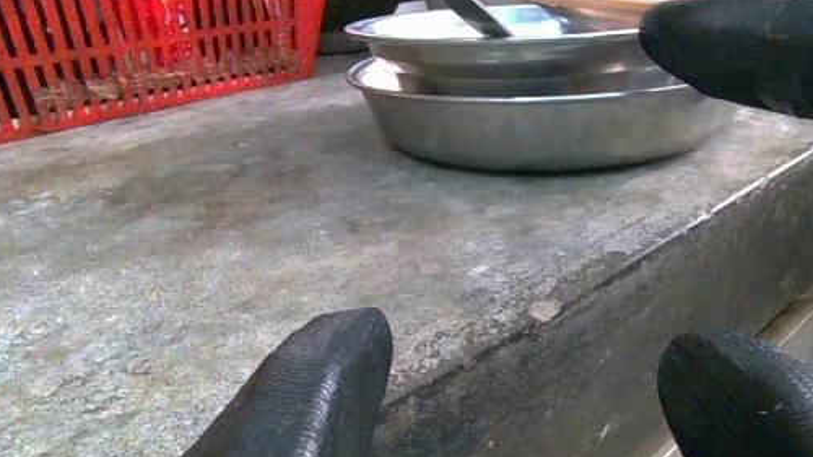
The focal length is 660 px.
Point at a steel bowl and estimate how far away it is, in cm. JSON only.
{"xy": [651, 117], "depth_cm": 23.4}
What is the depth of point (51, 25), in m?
0.354
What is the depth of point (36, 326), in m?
0.173
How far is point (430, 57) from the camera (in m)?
0.240
